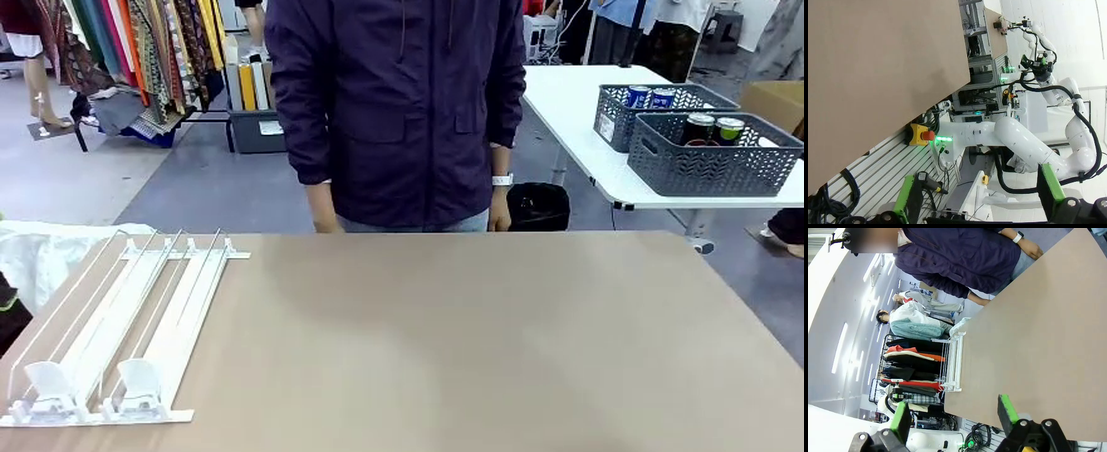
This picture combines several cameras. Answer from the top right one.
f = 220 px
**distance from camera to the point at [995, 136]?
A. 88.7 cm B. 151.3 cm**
A.

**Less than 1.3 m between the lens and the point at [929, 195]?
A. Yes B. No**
A.

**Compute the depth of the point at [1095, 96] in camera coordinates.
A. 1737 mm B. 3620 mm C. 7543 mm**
B.

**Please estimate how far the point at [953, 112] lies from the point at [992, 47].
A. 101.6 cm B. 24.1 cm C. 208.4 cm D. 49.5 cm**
A.

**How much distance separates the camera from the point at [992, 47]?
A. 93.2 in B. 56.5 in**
A.

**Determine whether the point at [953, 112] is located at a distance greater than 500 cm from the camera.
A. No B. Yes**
A.

